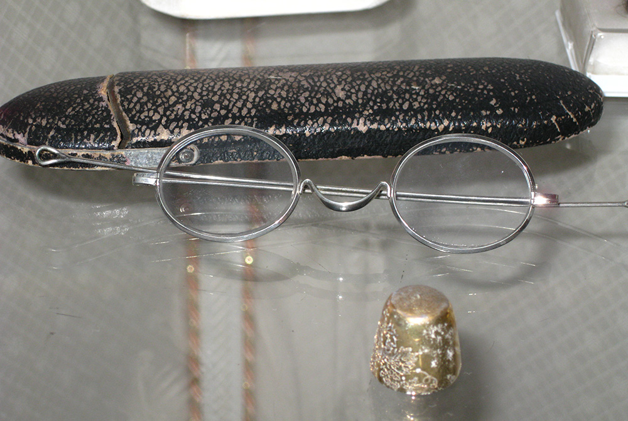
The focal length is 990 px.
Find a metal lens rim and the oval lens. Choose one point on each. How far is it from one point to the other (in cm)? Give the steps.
Metal lens rim: at (470, 141), depth ~ 26.1 cm
Oval lens: at (462, 193), depth ~ 27.7 cm
Offset in the image plane ~ 1.4 cm
Depth offset = 27.7 - 26.1 = 1.6 cm
Straight-line distance = sqrt(offset in the image plane**2 + depth offset**2) = sqrt(1.4**2 + 1.6**2) = 2.1 cm
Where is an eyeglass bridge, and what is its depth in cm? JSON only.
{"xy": [347, 192], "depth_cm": 26.7}
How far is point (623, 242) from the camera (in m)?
0.268
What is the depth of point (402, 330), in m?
0.214
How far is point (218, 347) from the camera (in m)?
0.241
